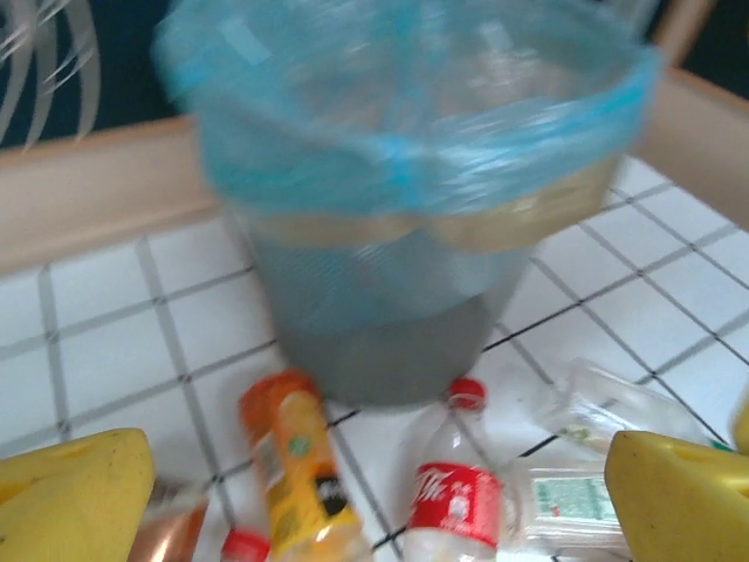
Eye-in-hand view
With the origin at the pink-labelled bottle near [453, 521] and x increasing to the left in the image, is the orange juice bottle near [316, 527]'s x coordinate positive or negative? Answer in JSON. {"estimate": "positive"}
Pushing the pink-labelled bottle near [453, 521] over toward the orange juice bottle near [316, 527]: left or right, camera view? Answer in JSON. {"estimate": "left"}
